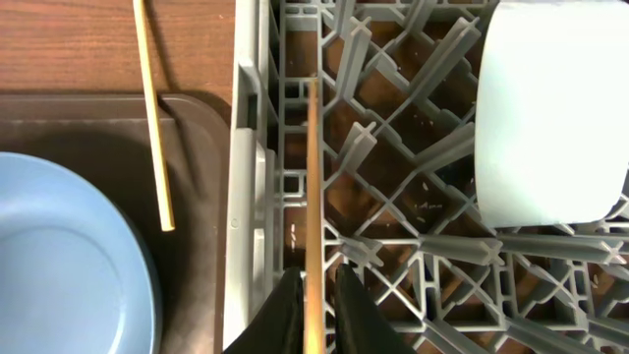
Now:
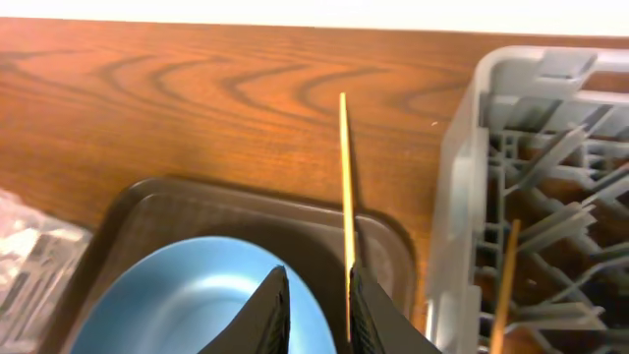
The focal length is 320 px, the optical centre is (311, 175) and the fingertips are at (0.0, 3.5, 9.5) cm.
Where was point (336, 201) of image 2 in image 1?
[140, 87]
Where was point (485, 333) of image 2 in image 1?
[293, 189]
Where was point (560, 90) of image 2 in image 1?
out of view
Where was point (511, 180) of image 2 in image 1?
[328, 27]
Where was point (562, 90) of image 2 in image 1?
out of view
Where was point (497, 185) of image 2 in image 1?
[316, 35]
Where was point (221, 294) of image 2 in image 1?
[21, 223]
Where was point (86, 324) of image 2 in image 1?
out of view
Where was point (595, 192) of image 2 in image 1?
[404, 28]
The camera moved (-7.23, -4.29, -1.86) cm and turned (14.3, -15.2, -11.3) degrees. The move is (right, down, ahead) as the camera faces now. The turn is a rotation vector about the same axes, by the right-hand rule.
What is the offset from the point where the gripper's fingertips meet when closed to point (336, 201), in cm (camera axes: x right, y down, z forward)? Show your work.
Match in image 1: (140, 87)
Lens distortion: small
Without the rotation = (140, 87) rotated by (-14.3, 15.2, 11.3) degrees = (252, 153)
Parallax in x = 252 − 336 = -84 px
Pixels from centre = 252 − 311 = -59 px
Depth = (focal length × move right − pixels from centre × move ahead) ÷ parallax = (320 × (-7.23) − (-59) × (-1.86)) ÷ (-84) = (-2313.6 − 109.74) ÷ (-84) = -2423.34 ÷ (-84) = 28.8 cm
Right of the camera = (x − centre x) × depth ÷ focal length = (336 − 311) × 28.8 ÷ 320 = 2.2 cm
Down from the camera = (y − centre y) × depth ÷ focal length = (201 − 175) × 28.8 ÷ 320 = 2.3 cm
Offset = (right, down, depth) − fingertips = (2.2, 2.3, 28.8) − (0.0, 3.5, 9.5) = (2.2, -1.2, 19.3) cm
Is that point where the fingertips would close? no
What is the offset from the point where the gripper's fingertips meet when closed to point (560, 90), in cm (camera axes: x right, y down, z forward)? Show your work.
Match in image 1: out of view, so can't triangulate
Estimated depth ≈ 22.8 cm
Right of the camera ≈ 18.0 cm
Down from the camera ≈ -6.1 cm
Offset = (right, down, depth) − fingertips = (18.0, -6.1, 22.8) − (0.0, 3.5, 9.5) = (18.0, -9.6, 13.3) cm
Is that point where the fingertips would close? no
